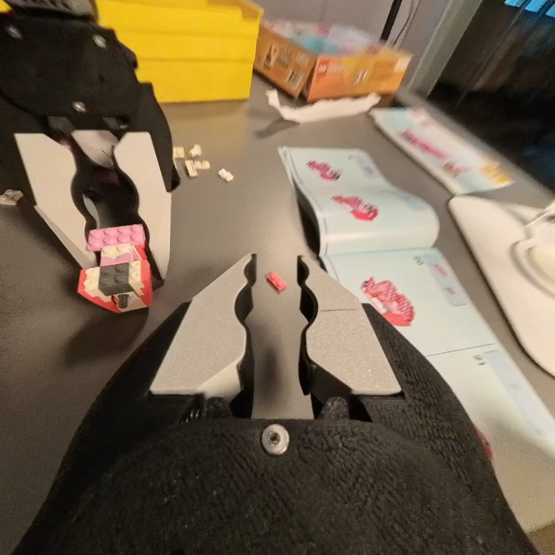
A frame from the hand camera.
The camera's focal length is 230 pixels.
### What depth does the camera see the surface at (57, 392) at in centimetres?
13.4 cm.

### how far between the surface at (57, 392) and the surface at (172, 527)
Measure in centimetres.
14.6 cm.

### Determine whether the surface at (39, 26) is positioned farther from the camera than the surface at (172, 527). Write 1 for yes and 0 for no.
1

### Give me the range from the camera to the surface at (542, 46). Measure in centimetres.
256.9 cm.

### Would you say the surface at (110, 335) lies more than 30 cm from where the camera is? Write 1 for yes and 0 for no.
0

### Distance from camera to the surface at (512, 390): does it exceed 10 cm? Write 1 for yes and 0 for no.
1

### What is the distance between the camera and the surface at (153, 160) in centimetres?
16.2 cm.

